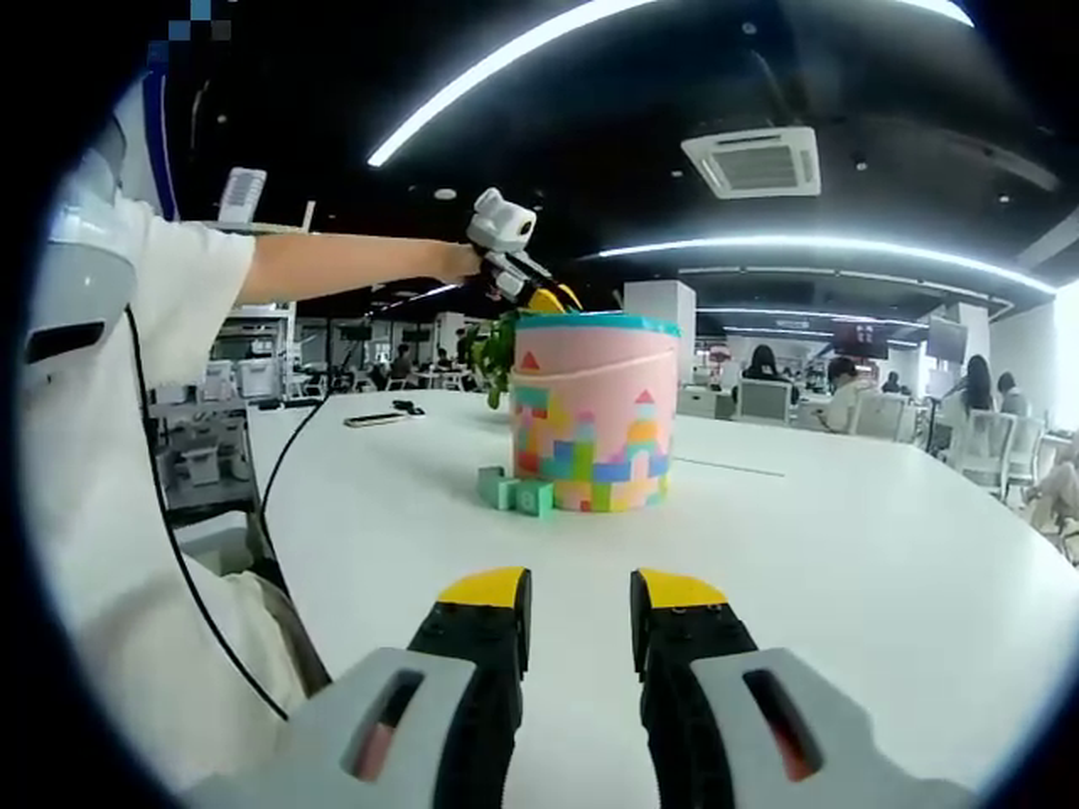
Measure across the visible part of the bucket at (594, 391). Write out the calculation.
Real size: about 18.0 cm
Edges: (512, 409), (674, 415)
Size in pixels = sqrt((674 - 512)^2 + (415 - 409)^2) = 162 px
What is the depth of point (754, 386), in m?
2.439
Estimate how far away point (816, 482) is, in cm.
43.9
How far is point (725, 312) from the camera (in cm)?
523.5
